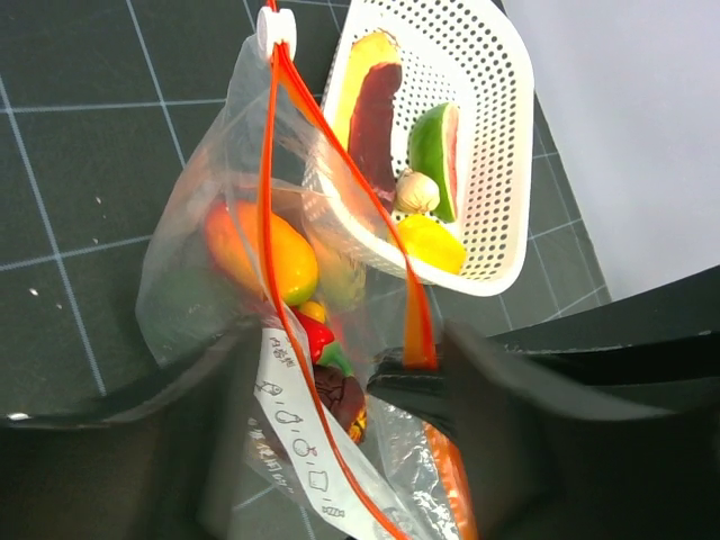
Can you see if the green wedge at (x=430, y=147) is left of the fingertips?
No

Q: how far are the fingertips from the white slider at (x=276, y=27)? Measure in millimeters. Answer in a sentence.
That's about 96 mm.

How far is the green wedge at (x=430, y=147) from me, looking through this camera? Measure in millimeters. Answer in a sentence.
The camera is 474 mm from the green wedge at (x=430, y=147).

